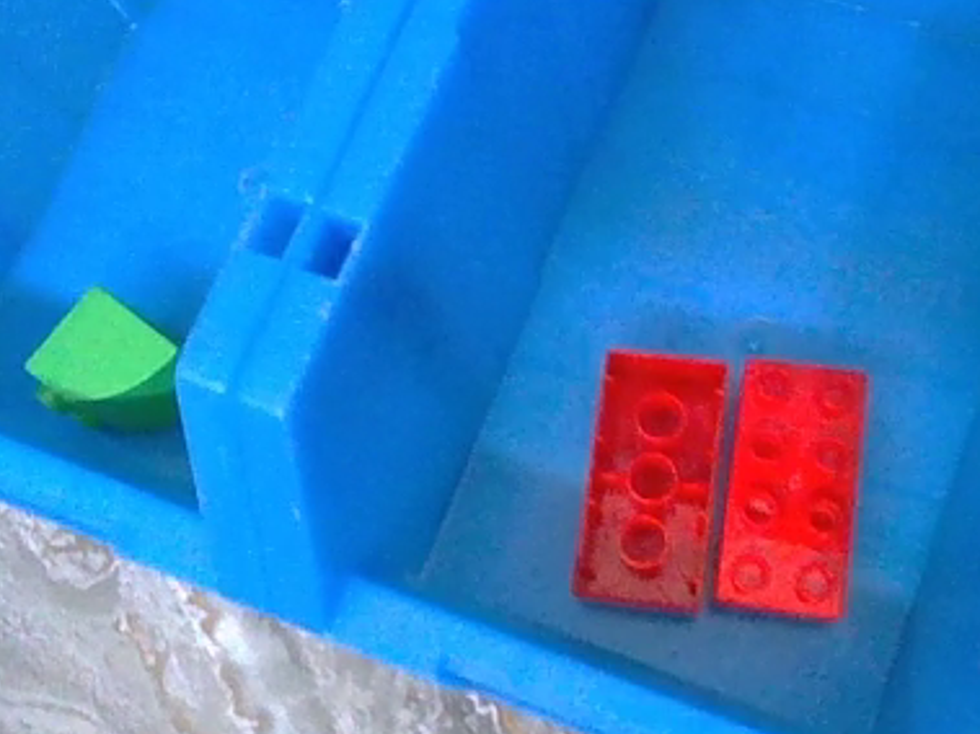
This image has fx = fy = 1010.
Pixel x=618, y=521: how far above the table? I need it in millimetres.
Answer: 23 millimeters
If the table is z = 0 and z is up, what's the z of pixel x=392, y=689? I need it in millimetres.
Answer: 0 millimeters
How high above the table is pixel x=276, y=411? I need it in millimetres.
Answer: 111 millimeters
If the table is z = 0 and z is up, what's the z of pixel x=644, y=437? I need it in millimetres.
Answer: 27 millimeters
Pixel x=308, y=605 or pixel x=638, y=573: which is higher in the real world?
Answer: pixel x=308, y=605
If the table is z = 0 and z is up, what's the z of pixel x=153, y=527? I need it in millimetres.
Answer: 55 millimeters
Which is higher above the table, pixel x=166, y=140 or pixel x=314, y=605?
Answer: pixel x=314, y=605
